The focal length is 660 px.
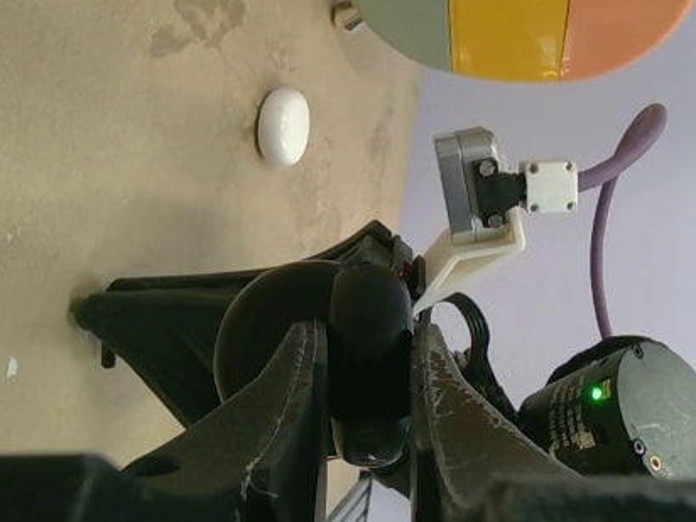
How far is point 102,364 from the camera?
0.969ft

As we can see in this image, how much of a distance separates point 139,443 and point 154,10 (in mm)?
207

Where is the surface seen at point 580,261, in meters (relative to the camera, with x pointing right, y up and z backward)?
(0.293, 0.000, -0.806)

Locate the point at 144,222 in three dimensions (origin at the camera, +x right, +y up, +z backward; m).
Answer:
(-0.093, 0.018, -0.312)

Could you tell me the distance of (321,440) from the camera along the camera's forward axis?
83 mm

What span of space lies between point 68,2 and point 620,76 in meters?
0.731

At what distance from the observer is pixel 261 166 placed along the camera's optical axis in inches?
16.61

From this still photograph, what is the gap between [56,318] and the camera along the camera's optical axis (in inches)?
10.47

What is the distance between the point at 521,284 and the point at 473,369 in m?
0.587

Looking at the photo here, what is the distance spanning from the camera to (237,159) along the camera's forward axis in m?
0.389

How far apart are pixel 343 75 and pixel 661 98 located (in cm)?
46.7

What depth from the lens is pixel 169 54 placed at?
30.6 cm

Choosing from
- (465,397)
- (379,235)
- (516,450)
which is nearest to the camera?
(516,450)

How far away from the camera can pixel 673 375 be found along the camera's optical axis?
223 mm

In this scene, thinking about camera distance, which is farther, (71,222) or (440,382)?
(71,222)

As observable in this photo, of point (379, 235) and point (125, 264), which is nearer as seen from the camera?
point (379, 235)

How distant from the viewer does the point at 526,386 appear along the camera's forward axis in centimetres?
81.9

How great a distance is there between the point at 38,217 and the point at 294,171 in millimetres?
247

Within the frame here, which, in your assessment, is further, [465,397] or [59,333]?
[59,333]

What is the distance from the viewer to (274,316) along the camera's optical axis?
0.169 metres

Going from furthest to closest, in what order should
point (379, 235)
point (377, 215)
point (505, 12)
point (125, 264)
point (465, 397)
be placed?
1. point (377, 215)
2. point (505, 12)
3. point (125, 264)
4. point (379, 235)
5. point (465, 397)

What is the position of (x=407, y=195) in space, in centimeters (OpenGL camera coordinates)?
(8.0, 8.8, -86.5)

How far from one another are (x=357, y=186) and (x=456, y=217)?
1.342ft
